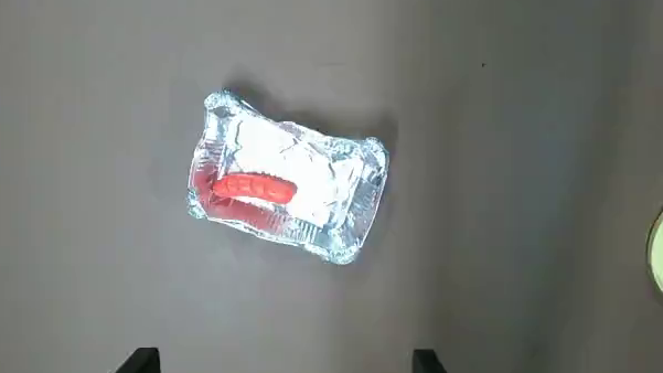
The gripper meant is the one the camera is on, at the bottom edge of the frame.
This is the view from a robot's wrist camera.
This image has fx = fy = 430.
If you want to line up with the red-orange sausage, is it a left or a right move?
left

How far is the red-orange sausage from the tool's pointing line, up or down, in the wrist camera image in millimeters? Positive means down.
-38

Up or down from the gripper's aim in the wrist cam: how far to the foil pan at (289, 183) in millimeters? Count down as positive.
-43

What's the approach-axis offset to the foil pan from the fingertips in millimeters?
387

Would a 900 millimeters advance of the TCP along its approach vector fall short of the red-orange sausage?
No.

